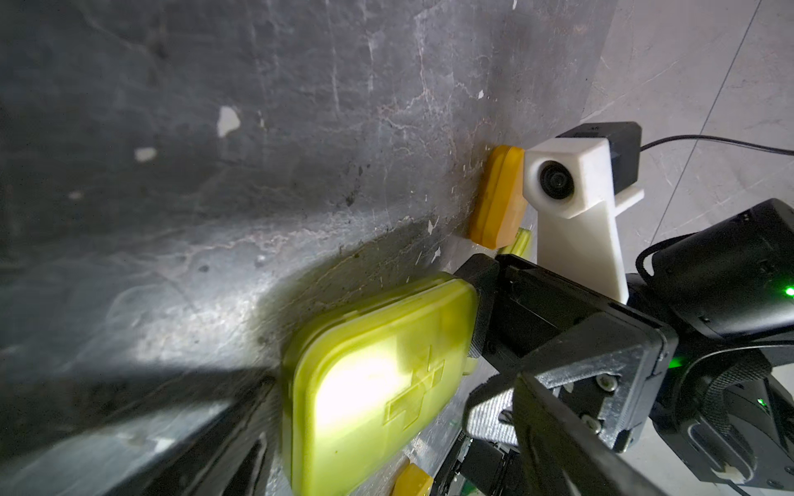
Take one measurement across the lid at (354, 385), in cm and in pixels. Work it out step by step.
Actual span ≈ 9.7 cm
Endpoints: (282, 448), (471, 286)
Span in pixels = sqrt((471 - 282)^2 + (448 - 286)^2) = 249 px
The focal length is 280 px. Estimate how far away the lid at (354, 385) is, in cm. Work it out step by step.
Depth = focal length * actual span / span in pixels = 280 * 9.7 / 249 = 10.9 cm
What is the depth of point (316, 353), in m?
0.087
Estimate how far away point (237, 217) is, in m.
0.068
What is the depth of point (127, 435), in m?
0.063
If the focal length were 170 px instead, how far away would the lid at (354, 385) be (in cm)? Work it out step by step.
Depth = focal length * actual span / span in pixels = 170 * 9.7 / 249 = 6.6 cm
